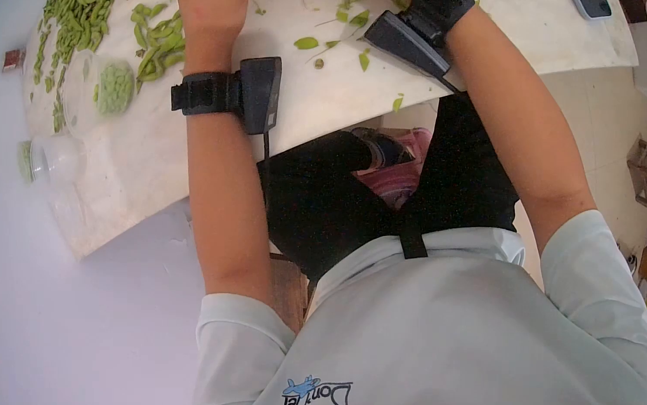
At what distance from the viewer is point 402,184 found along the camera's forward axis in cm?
53.3

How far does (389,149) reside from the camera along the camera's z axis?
25.68 inches

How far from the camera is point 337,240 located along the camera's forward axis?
18.06 inches

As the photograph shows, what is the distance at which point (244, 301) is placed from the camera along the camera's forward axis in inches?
9.49

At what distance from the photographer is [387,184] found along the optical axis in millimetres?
533

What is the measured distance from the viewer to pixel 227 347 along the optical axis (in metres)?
0.20

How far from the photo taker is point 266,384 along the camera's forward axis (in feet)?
0.61

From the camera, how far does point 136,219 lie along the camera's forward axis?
34.7 cm
